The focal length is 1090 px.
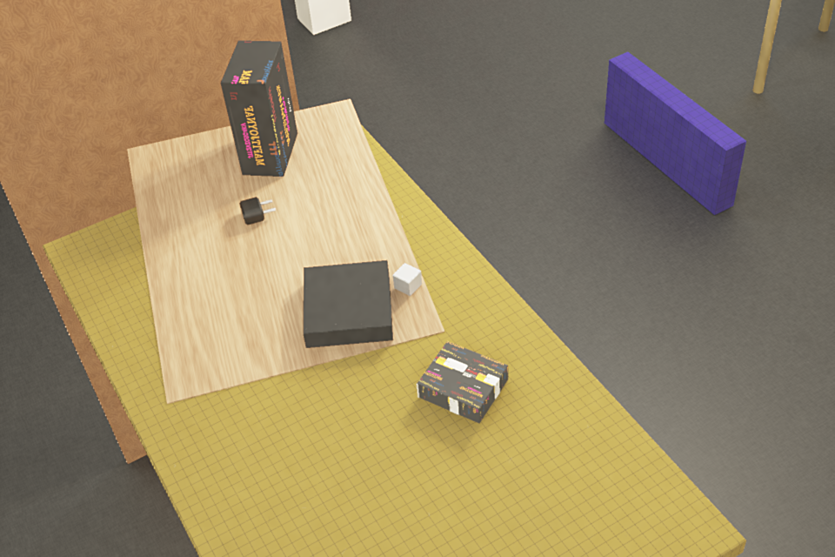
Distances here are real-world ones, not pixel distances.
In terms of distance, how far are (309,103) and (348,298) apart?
1.866 meters

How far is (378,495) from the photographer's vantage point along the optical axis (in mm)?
1213

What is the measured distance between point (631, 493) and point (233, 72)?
30.54 inches

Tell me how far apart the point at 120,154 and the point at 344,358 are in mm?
696

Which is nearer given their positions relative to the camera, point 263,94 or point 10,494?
point 263,94

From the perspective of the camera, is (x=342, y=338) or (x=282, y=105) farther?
(x=282, y=105)

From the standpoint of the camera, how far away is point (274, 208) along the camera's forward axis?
1.529 m

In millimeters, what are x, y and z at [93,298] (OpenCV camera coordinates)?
(-433, 27, 1451)

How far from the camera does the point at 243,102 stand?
4.933 ft

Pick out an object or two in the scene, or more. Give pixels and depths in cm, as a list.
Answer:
- charger (254, 210): 151.5 cm

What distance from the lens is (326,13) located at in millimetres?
3364

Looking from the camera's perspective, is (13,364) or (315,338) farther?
(13,364)

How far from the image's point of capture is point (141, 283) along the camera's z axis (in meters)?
1.466

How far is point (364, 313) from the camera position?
1361 millimetres

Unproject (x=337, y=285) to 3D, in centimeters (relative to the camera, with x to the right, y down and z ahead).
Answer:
(-10.3, 0.8, 139.8)

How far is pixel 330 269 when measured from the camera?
1419 millimetres

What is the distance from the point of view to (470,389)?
127.2 cm

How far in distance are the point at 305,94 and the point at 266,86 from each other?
68.05 inches
